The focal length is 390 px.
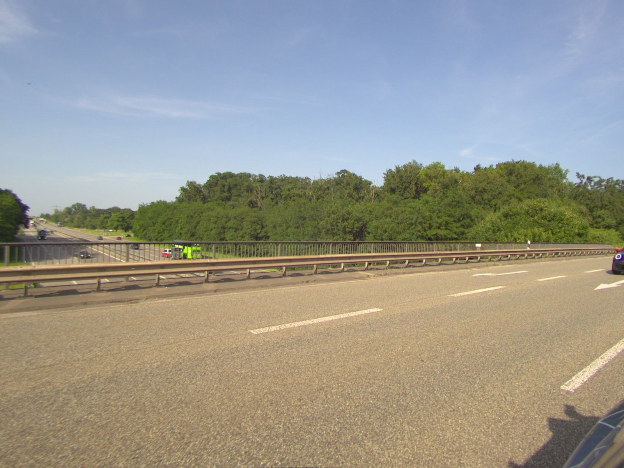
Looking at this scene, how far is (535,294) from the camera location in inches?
388

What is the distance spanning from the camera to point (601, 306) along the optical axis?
27.9ft

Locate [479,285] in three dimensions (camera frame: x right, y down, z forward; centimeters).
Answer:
(489, 145, 1153)

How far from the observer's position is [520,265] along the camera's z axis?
65.8 feet

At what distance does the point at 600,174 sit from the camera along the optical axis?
194 ft

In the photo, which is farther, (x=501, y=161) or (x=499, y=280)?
(x=501, y=161)

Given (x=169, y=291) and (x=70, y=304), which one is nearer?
(x=70, y=304)

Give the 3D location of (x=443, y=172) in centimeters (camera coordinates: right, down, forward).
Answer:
(2685, -1218, 7999)

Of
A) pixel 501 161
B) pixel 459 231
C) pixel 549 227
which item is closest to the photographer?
pixel 549 227

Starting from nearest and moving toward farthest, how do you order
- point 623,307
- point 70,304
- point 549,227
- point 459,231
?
point 70,304 → point 623,307 → point 549,227 → point 459,231

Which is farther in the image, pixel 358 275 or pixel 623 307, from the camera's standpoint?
pixel 358 275

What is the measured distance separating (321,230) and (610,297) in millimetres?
64122

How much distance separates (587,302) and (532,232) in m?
37.6

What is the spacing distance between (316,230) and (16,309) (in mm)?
64219

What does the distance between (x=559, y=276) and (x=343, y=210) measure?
1998 inches

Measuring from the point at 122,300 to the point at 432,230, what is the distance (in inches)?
2027

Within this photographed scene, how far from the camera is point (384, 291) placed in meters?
9.93

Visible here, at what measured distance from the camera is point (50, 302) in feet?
23.9

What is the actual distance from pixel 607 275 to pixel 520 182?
65.4m

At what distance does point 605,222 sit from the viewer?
54283mm

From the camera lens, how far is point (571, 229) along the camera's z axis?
138 ft

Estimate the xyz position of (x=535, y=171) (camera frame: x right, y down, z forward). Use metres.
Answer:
(40.89, -11.05, 72.18)

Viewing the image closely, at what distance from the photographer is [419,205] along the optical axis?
60.2 meters
